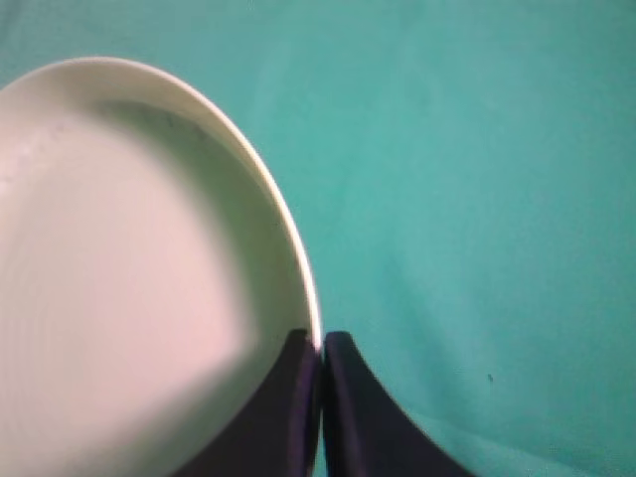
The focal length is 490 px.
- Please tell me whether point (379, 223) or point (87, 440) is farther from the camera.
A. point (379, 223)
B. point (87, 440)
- A
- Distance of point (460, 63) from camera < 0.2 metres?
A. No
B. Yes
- A
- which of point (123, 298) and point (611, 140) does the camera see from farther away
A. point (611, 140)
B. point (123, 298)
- A
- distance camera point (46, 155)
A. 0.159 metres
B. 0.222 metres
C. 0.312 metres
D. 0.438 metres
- A
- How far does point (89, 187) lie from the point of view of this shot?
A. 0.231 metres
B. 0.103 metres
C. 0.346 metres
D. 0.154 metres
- D
